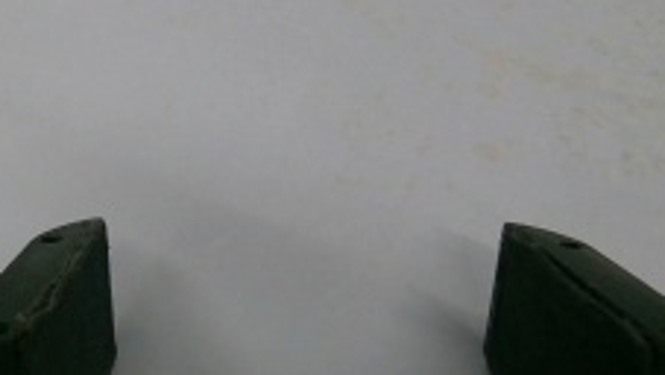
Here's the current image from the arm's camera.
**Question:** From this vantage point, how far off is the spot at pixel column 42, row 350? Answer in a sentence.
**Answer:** From the lens, the spot at pixel column 42, row 350 is about 6.2 centimetres away.

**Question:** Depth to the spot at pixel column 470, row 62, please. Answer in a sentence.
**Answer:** Seen from the camera, the spot at pixel column 470, row 62 lies at a depth of 14.8 centimetres.

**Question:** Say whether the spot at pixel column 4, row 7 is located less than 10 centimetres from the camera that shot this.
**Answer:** nope

